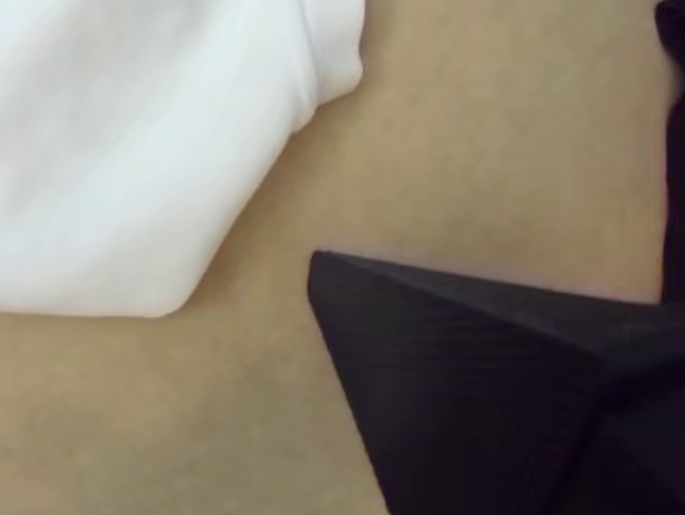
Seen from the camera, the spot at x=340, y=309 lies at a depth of 11.0 cm.
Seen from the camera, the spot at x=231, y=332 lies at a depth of 20.1 cm.
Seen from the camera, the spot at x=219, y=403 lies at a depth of 20.3 cm.
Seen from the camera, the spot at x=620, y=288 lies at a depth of 25.0 cm.
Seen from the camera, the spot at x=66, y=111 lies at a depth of 15.5 cm.
